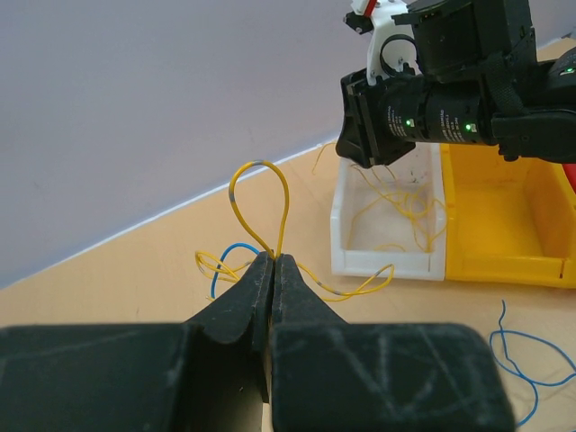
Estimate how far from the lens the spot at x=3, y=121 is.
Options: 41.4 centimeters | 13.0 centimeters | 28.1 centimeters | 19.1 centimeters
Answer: 41.4 centimeters
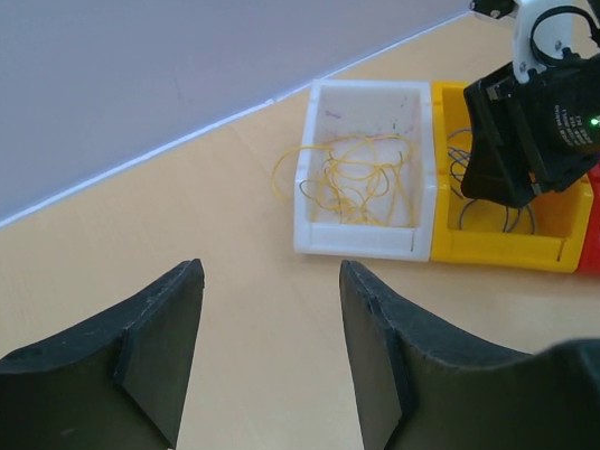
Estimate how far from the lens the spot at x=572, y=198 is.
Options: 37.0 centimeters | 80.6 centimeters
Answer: 37.0 centimeters
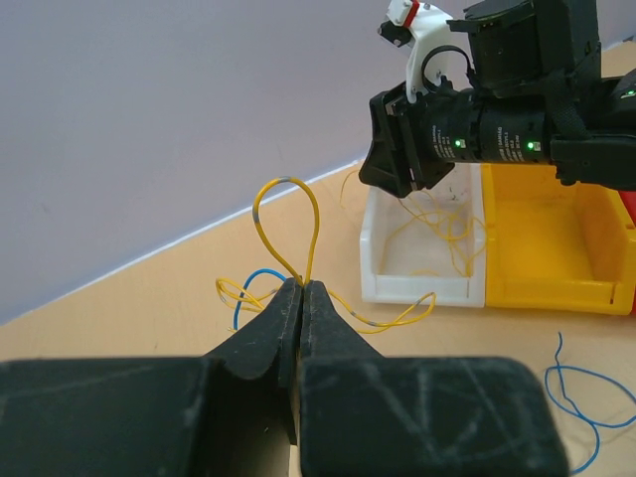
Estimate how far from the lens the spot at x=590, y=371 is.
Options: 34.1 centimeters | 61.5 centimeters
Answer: 34.1 centimeters
